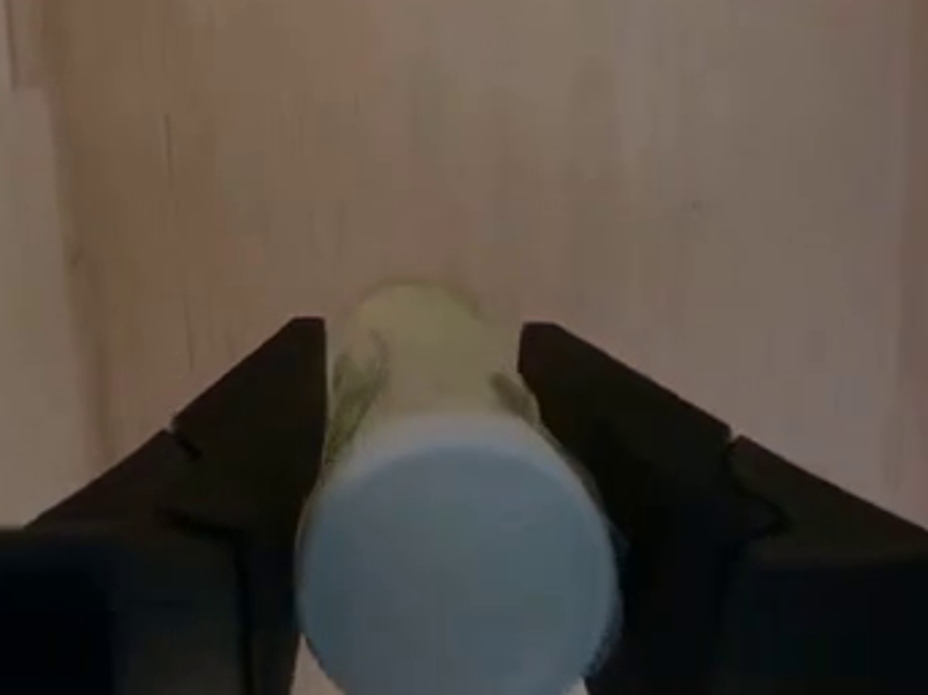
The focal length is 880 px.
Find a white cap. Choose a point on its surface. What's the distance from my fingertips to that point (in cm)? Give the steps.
Where the fingertips would meet: at (437, 373), depth ≈ 11.0 cm
White cap: at (461, 574), depth ≈ 7.2 cm
Ahead = object depth − fingertip depth = 7.2 − 11.0 = -3.8 cm
Right of the fingertips ≈ -0.1 cm
Down from the fingertips ≈ 1.0 cm
Distance = √(ahead² + right² + down²) = √((-3.8)² + (-0.1)² + 1.0²) = 3.9 cm
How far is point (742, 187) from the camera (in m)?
0.132
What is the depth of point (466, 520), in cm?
7.1
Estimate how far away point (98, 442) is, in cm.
13.3
